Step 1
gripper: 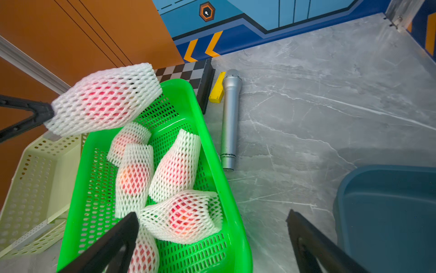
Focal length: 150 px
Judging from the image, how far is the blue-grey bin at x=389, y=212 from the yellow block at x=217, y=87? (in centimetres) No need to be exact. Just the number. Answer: 36
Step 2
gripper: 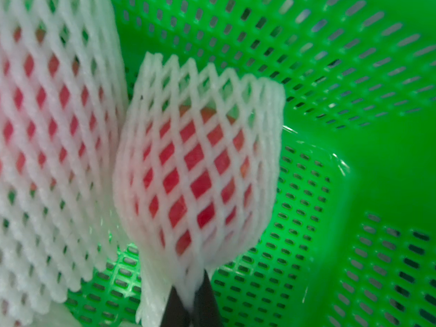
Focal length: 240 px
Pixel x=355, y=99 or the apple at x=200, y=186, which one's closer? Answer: apple at x=200, y=186
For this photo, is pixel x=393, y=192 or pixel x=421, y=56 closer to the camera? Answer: pixel x=421, y=56
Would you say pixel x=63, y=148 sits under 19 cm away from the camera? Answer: yep
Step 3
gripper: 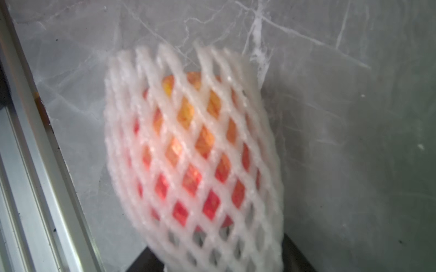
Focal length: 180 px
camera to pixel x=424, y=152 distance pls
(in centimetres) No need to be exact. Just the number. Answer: 9
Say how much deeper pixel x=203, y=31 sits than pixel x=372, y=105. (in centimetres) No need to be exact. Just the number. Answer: 3
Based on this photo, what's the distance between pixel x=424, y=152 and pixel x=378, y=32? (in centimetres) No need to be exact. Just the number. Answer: 6
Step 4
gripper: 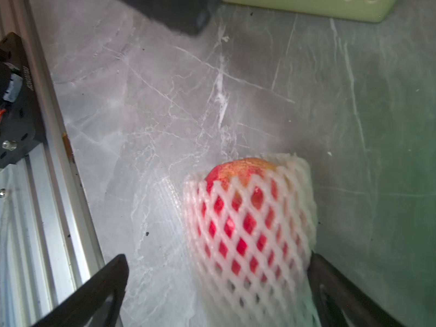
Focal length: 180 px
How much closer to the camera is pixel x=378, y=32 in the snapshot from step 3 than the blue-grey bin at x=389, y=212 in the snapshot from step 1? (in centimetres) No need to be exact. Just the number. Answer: 9
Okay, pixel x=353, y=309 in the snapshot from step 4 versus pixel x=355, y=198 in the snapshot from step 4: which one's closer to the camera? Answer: pixel x=353, y=309 in the snapshot from step 4
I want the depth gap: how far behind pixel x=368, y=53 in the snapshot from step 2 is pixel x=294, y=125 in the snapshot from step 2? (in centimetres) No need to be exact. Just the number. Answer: 6
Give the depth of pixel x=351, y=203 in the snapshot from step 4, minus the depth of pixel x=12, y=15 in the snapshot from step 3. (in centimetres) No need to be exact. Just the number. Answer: -5
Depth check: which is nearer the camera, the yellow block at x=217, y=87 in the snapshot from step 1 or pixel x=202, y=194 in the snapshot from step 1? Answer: pixel x=202, y=194 in the snapshot from step 1
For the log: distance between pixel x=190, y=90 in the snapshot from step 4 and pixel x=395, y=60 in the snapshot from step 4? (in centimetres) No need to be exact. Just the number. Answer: 16
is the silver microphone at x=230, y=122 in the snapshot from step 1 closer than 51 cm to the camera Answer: yep
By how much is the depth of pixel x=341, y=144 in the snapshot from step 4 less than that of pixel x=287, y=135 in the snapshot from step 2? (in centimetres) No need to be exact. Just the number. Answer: 3
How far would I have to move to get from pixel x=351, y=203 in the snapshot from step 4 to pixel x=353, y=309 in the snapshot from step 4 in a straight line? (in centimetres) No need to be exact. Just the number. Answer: 7
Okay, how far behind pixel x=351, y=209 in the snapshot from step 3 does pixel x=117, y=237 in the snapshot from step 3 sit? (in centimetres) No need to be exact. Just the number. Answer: 3
